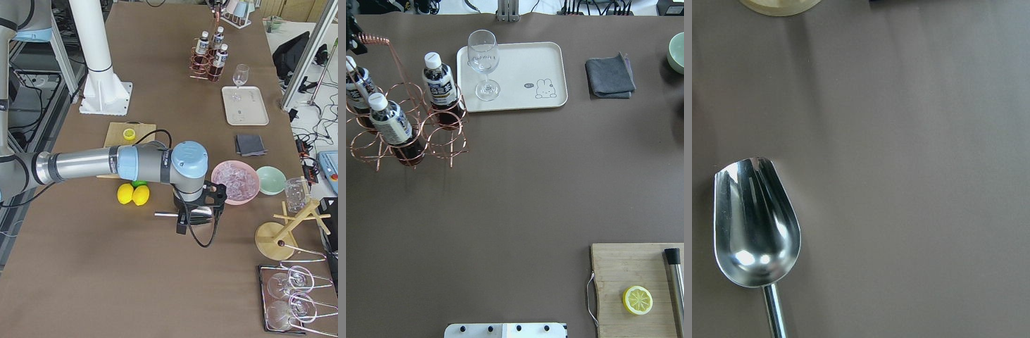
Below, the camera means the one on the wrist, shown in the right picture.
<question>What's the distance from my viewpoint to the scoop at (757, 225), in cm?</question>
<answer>I'd say 36.8 cm.</answer>
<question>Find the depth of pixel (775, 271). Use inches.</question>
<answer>It's about 14.0 in away.</answer>
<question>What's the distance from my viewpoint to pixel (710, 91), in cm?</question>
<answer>I'd say 39.3 cm.</answer>
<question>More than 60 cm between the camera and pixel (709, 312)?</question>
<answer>No.</answer>
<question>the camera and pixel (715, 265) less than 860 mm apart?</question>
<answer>Yes.</answer>
